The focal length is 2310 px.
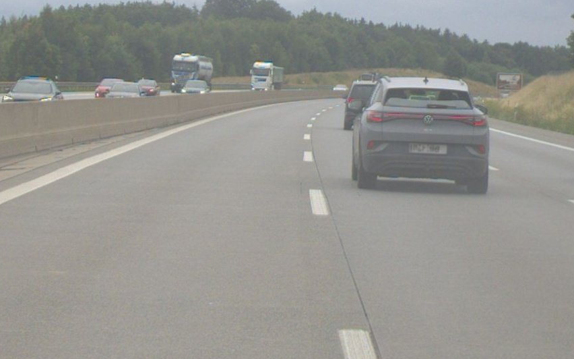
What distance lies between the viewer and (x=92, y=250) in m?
19.4

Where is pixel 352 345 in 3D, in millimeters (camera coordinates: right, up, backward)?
(375, -940, -13191)

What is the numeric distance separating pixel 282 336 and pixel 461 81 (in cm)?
1760

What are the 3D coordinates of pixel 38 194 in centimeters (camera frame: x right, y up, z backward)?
(-297, -17, -2753)

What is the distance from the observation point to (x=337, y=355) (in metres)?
12.8

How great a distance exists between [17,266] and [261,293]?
2518 millimetres

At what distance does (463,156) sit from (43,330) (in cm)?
1724

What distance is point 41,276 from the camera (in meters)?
17.1

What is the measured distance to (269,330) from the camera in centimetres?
1387

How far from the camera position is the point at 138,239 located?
20866 millimetres

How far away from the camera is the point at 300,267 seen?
1845 cm

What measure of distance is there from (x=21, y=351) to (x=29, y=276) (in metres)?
4.38

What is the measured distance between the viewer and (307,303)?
51.1 ft

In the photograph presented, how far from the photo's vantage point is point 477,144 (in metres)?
30.3

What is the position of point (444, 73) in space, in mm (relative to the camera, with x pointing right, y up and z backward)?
(2104, 1398, -30821)

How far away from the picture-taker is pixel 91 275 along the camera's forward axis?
1721 cm
